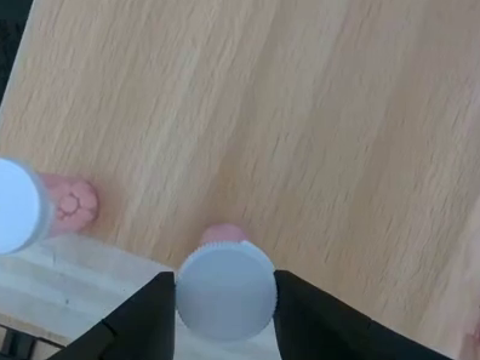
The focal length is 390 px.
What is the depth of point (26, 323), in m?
0.169
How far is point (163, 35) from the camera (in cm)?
15.8
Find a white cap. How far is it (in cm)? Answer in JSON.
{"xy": [224, 283], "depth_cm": 10.0}
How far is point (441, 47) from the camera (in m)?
0.151
